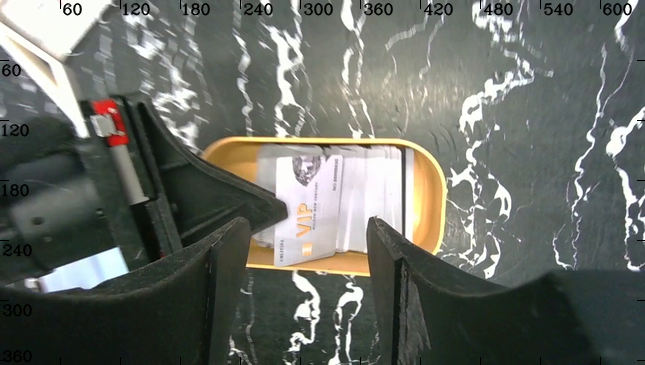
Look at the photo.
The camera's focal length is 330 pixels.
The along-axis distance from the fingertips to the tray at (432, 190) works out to 78 millimeters.
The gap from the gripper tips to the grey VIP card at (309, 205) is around 110 millimeters.
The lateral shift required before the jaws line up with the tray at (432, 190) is 94 millimeters to the right.
